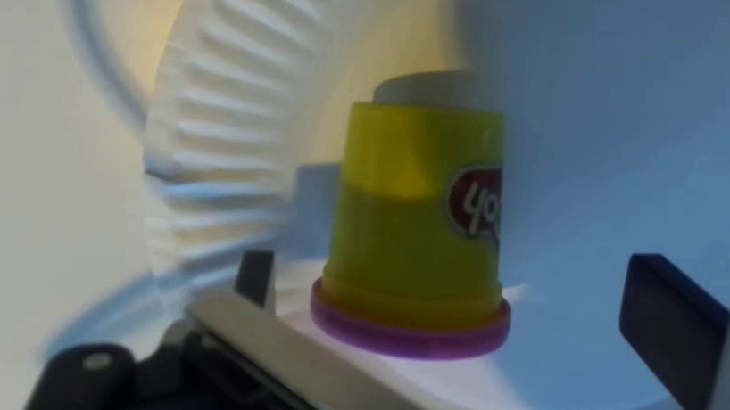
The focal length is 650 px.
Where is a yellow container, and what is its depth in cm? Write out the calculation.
Location: (420, 217)
Endpoints: (405, 357), (430, 105)
Apparent size = sqrt((430 - 405)^2 + (357 - 105)^2) = 253 px
Physical size: about 5.4 cm
Distance = focal length * physical size / apparent size = 650 * 5.4 / 253 = 13.9 cm
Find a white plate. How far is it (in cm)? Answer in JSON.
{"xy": [237, 65], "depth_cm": 16.8}
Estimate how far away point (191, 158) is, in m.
0.174
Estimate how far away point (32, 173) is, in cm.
19.6
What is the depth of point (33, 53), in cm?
18.5
